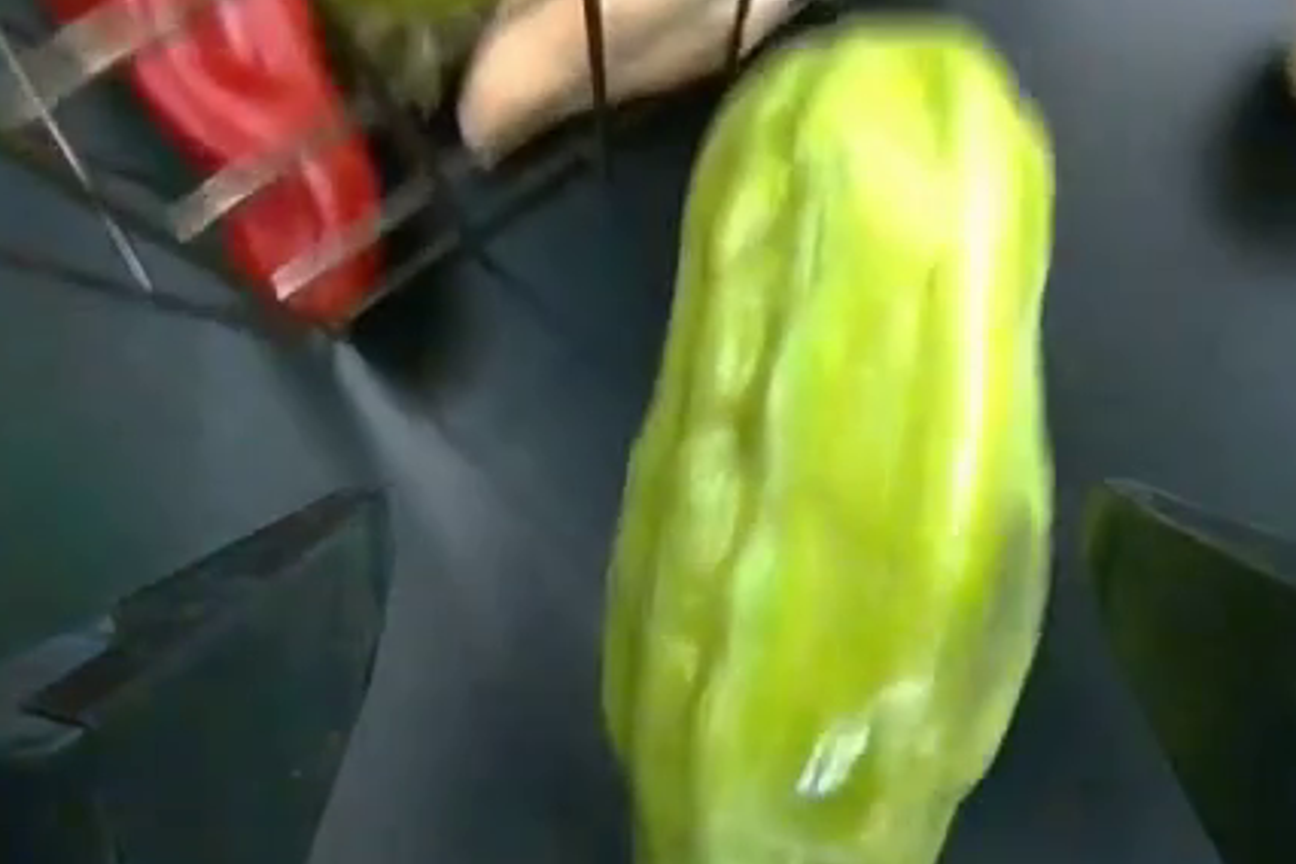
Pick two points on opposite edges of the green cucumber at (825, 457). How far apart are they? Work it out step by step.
Actual size ≈ 4.8 cm
Edge pixels: (632, 456), (1052, 459)
Size in the image = √((1052 - 632)² + (459 - 456)²) = 420 px
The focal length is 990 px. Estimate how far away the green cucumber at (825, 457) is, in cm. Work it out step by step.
Distance = focal length × actual size / size in the image = 990 × 4.8 / 420 = 11.3 cm
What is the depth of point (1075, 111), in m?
0.168
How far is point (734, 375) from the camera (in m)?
0.110
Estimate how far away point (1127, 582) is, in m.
0.097
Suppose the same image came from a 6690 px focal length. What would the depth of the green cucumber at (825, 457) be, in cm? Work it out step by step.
Distance = focal length × actual size / size in the image = 6690 × 4.8 / 420 = 76.5 cm
